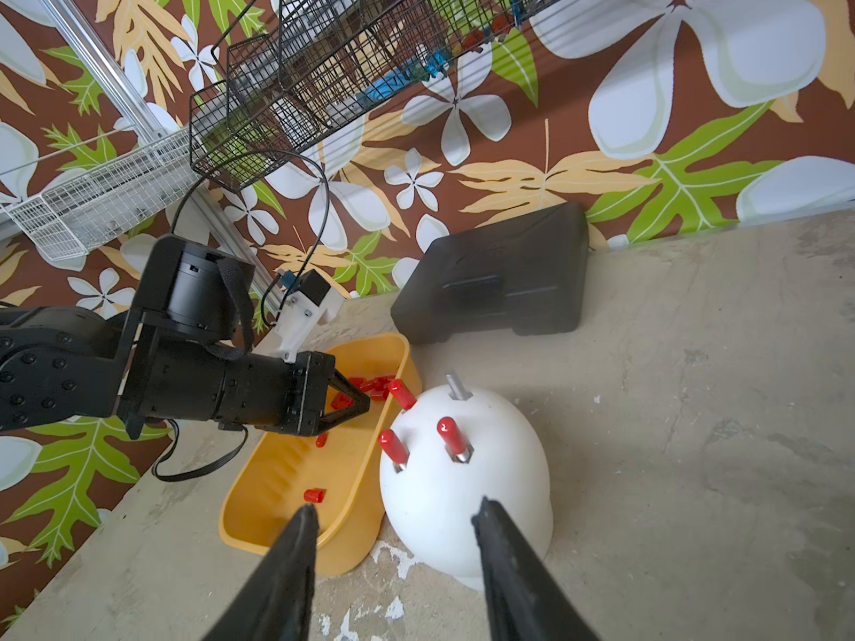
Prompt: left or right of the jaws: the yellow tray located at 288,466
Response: Going by the photo, left.

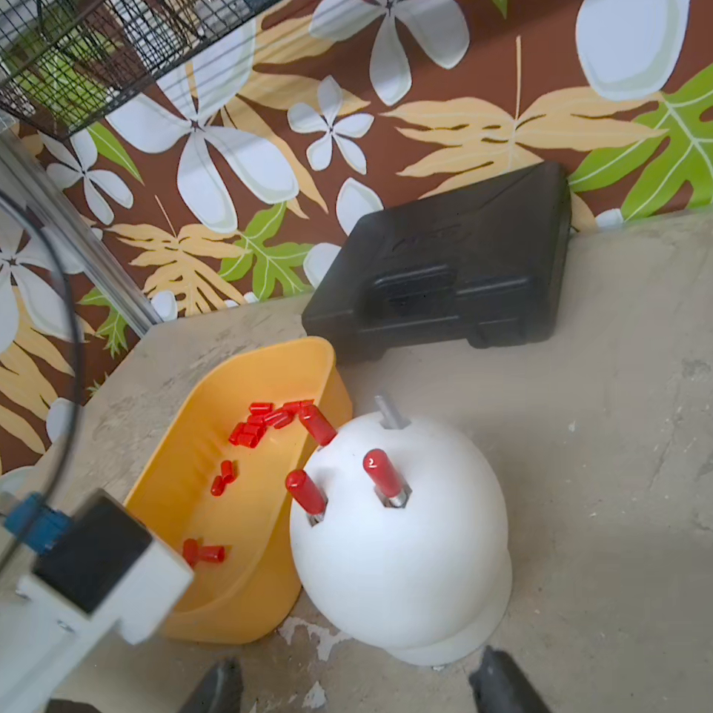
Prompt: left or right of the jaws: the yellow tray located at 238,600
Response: Going by the photo, left.

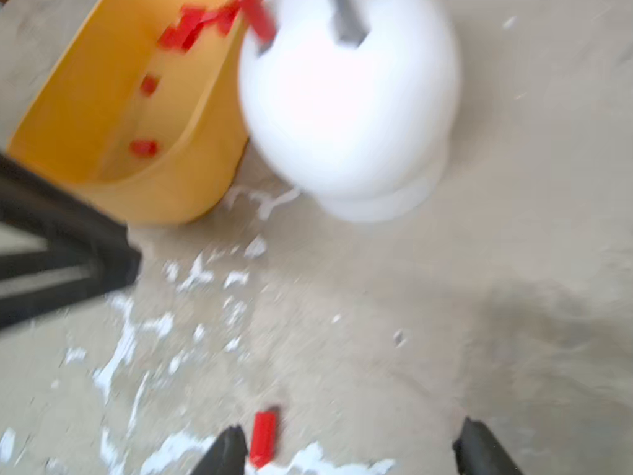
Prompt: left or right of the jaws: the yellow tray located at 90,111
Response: Going by the photo, left.

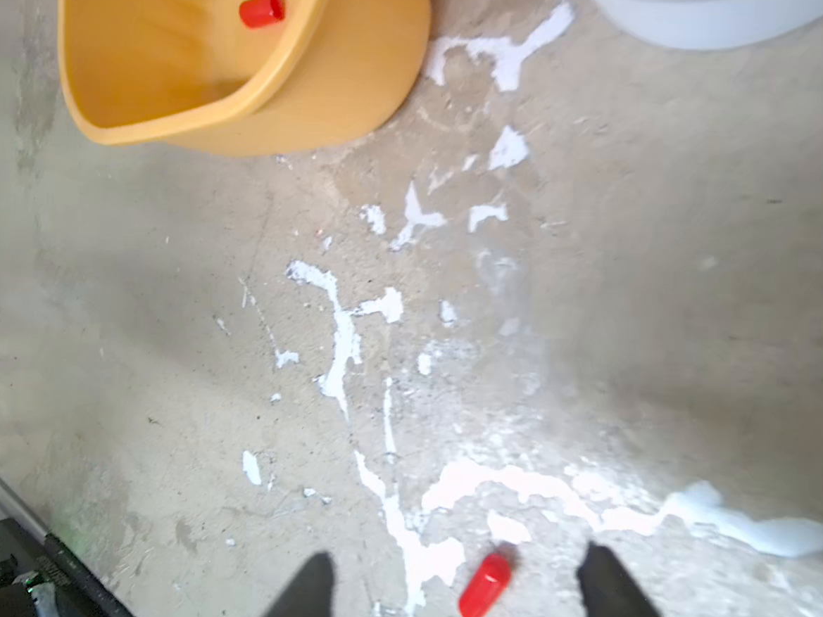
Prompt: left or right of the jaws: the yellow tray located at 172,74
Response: Going by the photo, left.

